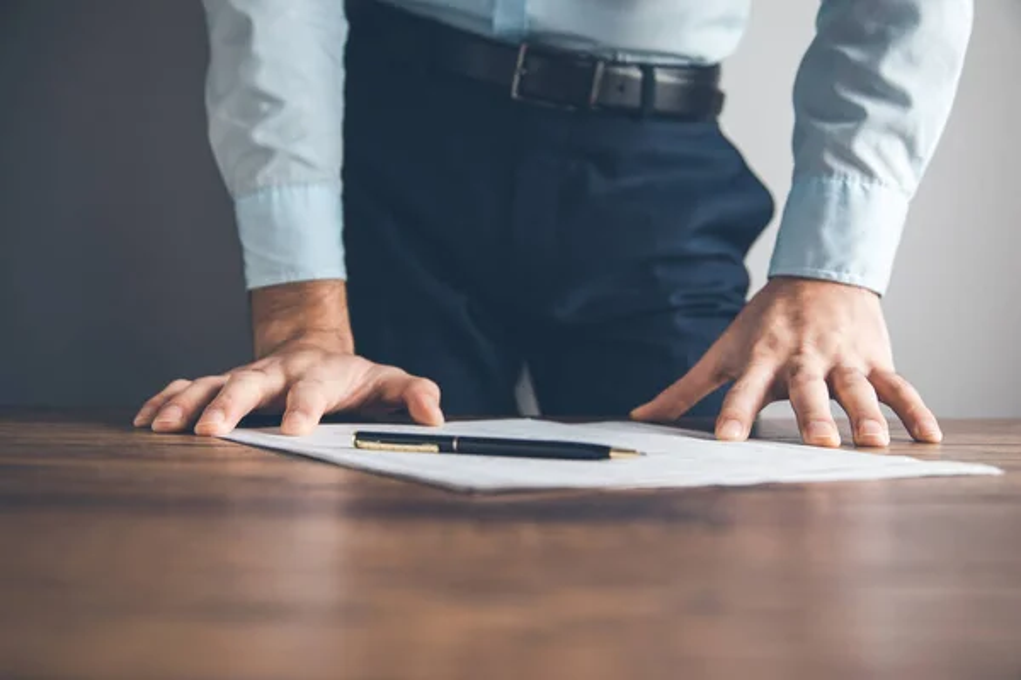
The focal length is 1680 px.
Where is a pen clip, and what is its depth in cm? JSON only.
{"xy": [399, 447], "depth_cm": 83.1}
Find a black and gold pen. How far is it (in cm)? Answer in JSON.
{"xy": [487, 447], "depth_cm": 81.5}
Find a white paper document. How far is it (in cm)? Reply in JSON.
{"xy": [621, 473], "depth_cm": 75.9}
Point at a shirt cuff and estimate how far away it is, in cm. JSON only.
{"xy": [839, 232], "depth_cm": 108.0}
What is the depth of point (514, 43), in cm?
117.2
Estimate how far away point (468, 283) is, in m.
1.219
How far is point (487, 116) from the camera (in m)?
1.174
